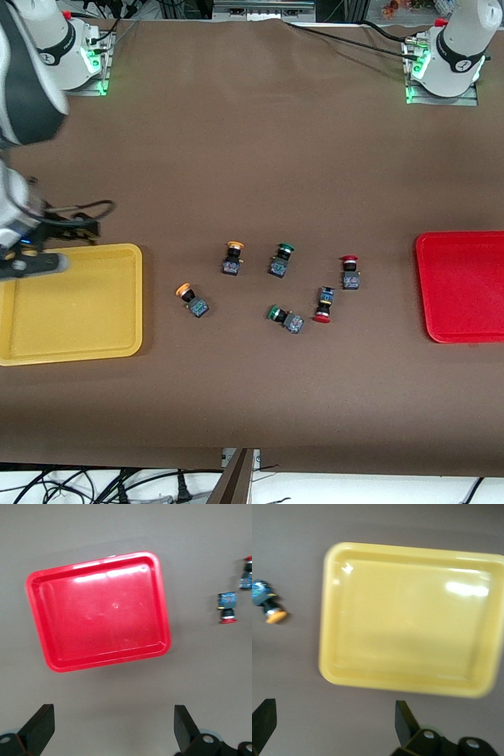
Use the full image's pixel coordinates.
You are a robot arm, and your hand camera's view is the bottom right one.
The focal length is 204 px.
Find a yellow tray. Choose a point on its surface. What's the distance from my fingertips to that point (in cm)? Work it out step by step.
Where the fingertips would meet: at (337, 704), depth ≈ 16.4 cm
Yellow tray: at (415, 616), depth ≈ 39.7 cm
Ahead = object depth − fingertip depth = 39.7 − 16.4 = 23.3 cm
Right of the fingertips ≈ 13.7 cm
Down from the fingertips ≈ -8.8 cm
Distance = √(ahead² + right² + down²) = √(23.3² + 13.7² + (-8.8)²) = 28.4 cm
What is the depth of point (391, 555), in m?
0.363
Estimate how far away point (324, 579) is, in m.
0.392
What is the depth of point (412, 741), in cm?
10.0
